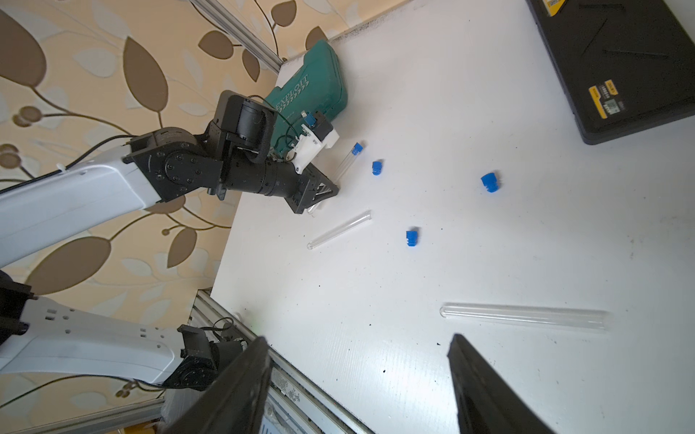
(1) To carry the tube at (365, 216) over to the blue stopper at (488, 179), should the arm head toward the right side of the frame?
Solution: Yes
(2) To have a horizontal scan of the image reach the tube only after the blue stopper, should it begin at the left or right edge?
Solution: Right
(3) If I flick the black case at (619, 46) sideways toward whichever left-or-right border of the image is closest, does it go right or left?
Solution: Right
